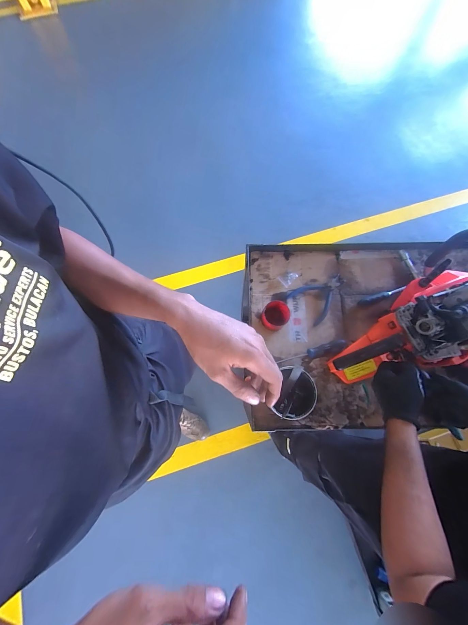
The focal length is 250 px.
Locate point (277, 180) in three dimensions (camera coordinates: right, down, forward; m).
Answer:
(0.332, -0.995, 1.917)

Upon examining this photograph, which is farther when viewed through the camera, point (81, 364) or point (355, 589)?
point (355, 589)

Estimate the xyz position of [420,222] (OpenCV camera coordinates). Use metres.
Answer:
(1.323, -0.633, 1.790)

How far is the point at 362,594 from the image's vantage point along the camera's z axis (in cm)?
108.7

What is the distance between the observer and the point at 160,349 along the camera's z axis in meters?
0.480

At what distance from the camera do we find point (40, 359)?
0.208m

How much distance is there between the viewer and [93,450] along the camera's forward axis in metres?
0.251

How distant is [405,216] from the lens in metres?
1.808

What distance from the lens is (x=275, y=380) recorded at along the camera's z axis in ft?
1.035

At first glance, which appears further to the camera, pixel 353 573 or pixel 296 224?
pixel 296 224

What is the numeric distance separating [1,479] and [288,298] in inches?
24.08

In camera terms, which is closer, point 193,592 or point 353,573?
point 193,592

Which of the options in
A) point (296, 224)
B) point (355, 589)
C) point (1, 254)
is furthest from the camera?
point (296, 224)

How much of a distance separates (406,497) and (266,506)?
3.282 feet

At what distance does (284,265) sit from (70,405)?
23.48 inches

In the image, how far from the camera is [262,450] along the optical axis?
1.337 meters

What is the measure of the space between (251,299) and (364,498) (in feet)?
1.833

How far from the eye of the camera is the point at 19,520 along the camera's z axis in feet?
0.602

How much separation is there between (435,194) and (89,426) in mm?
2563

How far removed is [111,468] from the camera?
273 mm

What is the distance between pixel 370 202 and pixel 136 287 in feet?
6.480

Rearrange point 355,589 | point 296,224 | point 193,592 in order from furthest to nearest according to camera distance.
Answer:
point 296,224 > point 355,589 > point 193,592

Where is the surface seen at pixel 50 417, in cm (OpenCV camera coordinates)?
(-15.7, 9.0, 21.6)
